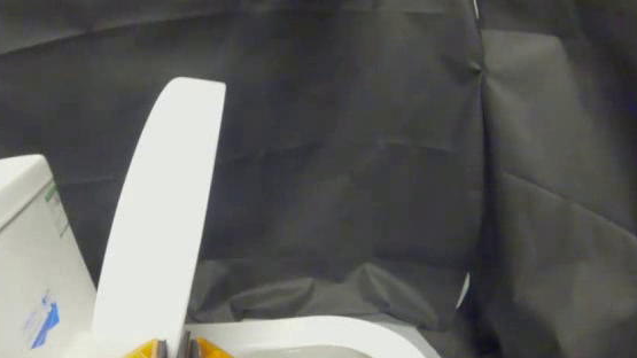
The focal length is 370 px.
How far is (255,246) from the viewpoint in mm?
1081

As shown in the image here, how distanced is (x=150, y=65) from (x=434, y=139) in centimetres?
78.1

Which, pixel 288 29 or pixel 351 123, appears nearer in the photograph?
pixel 288 29

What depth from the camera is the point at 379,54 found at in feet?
2.975

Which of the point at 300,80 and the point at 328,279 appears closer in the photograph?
the point at 300,80

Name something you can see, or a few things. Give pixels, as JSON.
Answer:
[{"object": "toilet lid", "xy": [164, 205]}]

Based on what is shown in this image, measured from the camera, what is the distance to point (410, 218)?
1.134m

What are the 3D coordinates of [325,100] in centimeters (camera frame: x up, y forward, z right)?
(22.6, 93.2, 2.7)

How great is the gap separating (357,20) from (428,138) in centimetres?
40.9

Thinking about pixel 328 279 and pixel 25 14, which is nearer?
pixel 25 14

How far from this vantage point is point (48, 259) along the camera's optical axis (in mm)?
340

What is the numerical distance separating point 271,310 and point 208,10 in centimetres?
105.2

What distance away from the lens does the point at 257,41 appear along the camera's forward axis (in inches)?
31.98

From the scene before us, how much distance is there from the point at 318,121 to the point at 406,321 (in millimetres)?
823

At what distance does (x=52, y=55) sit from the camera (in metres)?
0.648

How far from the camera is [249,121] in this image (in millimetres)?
900

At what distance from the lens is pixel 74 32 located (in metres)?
0.646

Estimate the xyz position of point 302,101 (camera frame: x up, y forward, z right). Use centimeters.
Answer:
(22.1, 91.6, -3.2)
